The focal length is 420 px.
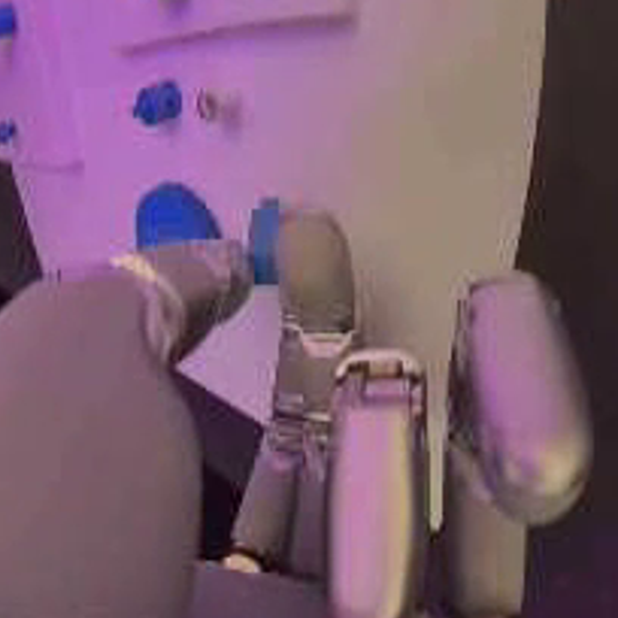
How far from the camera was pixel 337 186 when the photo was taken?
14.7 cm

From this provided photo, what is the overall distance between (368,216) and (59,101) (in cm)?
19.0

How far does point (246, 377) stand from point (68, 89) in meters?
0.172

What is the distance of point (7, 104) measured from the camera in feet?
0.747

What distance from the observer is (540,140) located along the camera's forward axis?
10.7 centimetres

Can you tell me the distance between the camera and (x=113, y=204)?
22.7 cm

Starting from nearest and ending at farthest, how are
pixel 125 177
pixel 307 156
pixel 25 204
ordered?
pixel 307 156 → pixel 125 177 → pixel 25 204

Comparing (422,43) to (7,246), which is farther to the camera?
(7,246)

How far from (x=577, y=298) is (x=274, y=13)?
0.119 metres

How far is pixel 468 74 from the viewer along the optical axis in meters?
0.108

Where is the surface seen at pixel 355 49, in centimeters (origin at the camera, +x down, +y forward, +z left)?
(-6.5, 12.1, -1.7)

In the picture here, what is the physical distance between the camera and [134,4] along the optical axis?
0.474 feet

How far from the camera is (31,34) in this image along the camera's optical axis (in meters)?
0.187

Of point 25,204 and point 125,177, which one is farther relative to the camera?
point 25,204

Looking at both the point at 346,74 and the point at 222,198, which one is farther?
the point at 222,198

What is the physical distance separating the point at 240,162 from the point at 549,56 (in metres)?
0.116

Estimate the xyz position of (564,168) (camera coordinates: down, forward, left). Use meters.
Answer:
(-0.032, 0.107, -0.075)

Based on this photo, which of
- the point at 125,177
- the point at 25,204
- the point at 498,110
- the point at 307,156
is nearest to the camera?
the point at 498,110

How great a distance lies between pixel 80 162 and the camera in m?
0.224

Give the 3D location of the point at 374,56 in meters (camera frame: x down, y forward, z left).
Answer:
(-0.062, 0.119, -0.022)

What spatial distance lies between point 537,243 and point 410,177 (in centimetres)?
4.4

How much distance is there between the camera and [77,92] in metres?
0.195

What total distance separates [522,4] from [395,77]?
0.137 feet
